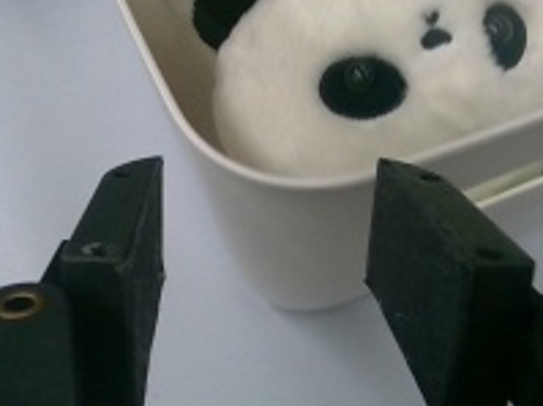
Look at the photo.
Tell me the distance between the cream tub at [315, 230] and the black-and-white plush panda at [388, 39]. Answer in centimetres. 7.3cm
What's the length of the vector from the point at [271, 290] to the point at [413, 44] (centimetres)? 11.1cm
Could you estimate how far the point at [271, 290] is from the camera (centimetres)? 24.6cm
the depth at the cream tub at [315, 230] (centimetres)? 16.2cm
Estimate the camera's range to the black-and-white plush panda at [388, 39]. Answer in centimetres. 19.4cm
